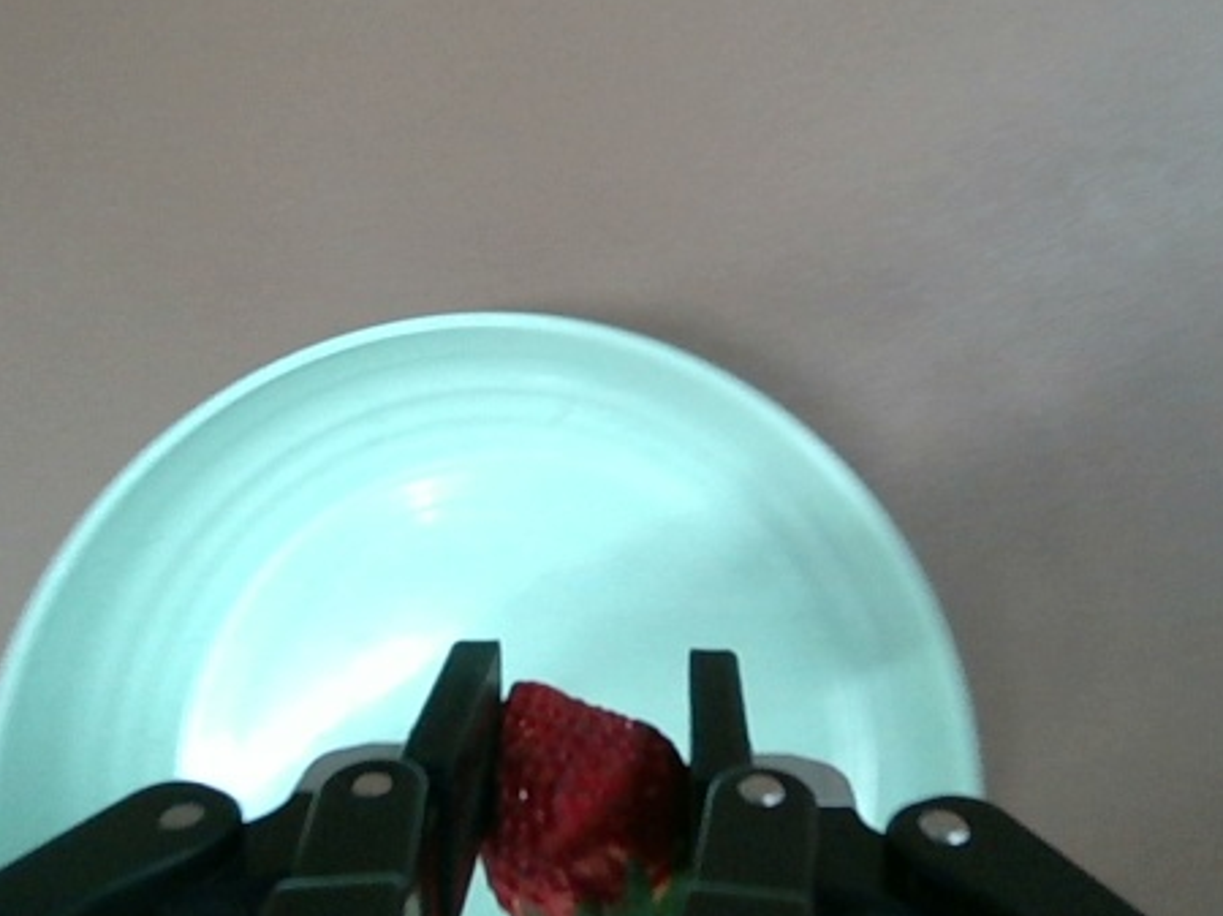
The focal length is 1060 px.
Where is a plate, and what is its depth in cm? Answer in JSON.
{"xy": [561, 487], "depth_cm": 23.8}
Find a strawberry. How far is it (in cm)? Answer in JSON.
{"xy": [585, 841], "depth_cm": 13.4}
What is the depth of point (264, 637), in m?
0.231
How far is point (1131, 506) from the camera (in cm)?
24.7
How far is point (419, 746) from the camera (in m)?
0.129
